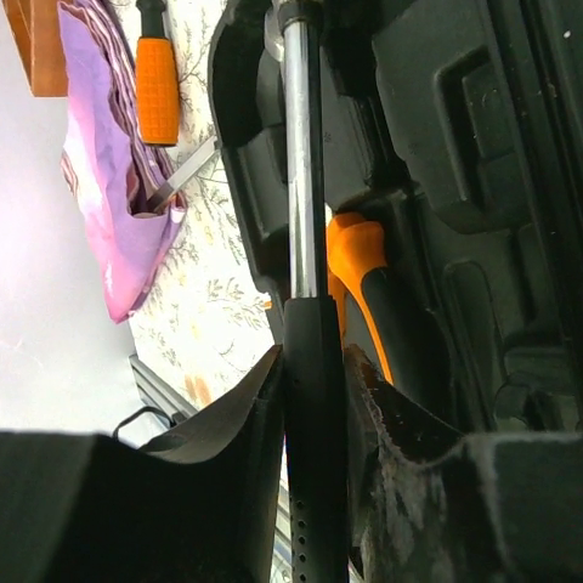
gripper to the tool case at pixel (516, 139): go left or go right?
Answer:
Right
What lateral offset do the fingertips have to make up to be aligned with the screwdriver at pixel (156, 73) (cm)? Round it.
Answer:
10 centimetres to the left
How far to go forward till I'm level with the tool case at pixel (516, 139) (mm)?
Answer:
5 millimetres
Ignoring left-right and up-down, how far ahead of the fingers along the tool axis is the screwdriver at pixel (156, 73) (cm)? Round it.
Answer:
21 centimetres
